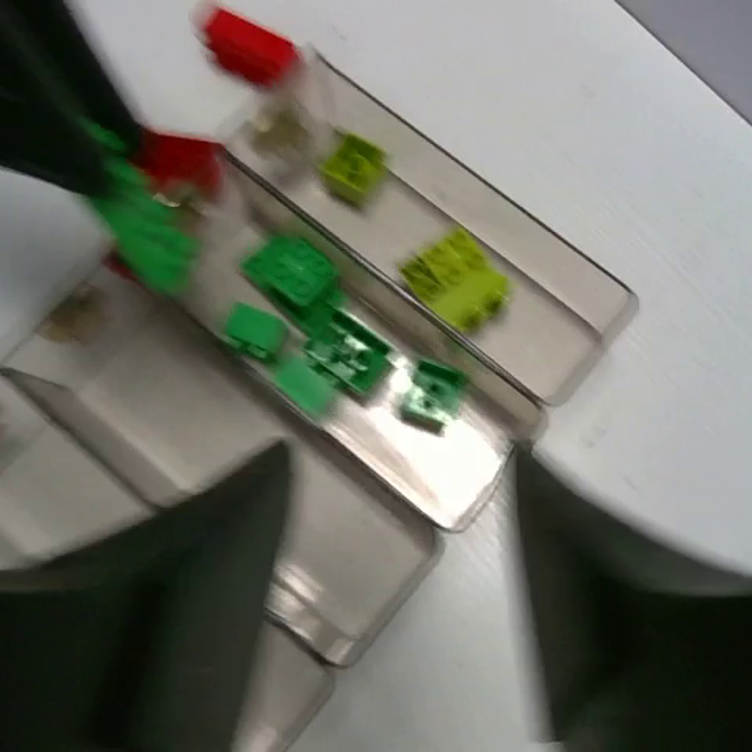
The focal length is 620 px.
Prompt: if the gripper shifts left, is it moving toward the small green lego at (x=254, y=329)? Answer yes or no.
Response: yes

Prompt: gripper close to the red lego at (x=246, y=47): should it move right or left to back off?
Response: right

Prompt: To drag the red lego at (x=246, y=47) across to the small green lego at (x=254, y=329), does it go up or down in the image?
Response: down

